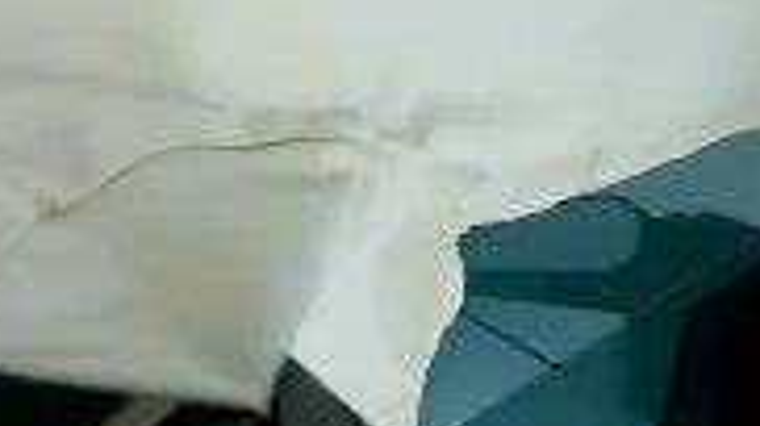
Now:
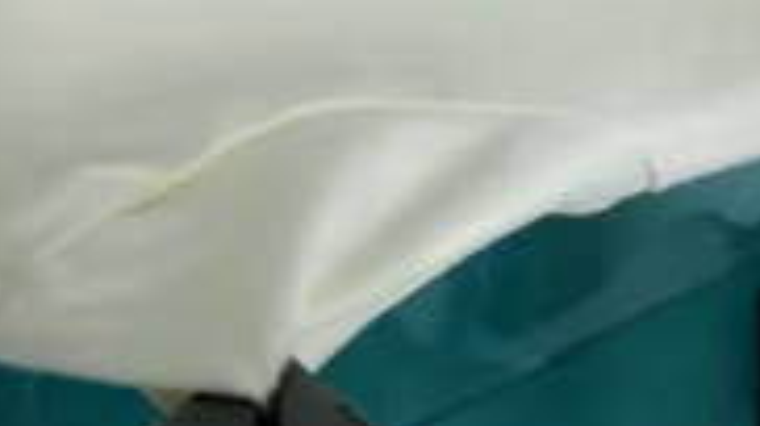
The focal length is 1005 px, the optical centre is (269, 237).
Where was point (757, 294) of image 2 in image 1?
[693, 318]
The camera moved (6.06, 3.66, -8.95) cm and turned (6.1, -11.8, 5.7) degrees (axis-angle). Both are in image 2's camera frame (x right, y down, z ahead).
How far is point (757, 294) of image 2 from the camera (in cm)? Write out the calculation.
Same point in image 1: (693, 318)
Lens distortion: small
With the camera's turn undone = (693, 318) rotated by (-6.1, 11.8, -5.7) degrees = (985, 384)
Shift in x = 985 − 757 = 228 px
Pixels from centre = 985 − 269 = 716 px
Depth = (focal length × move right − pixels from centre × move ahead) ÷ shift = (1005 × 6.06 − 716 × (-8.95)) ÷ 228 = (6090.3 − (-6408.2)) ÷ 228 = 12498.5 ÷ 228 = 54.8 cm
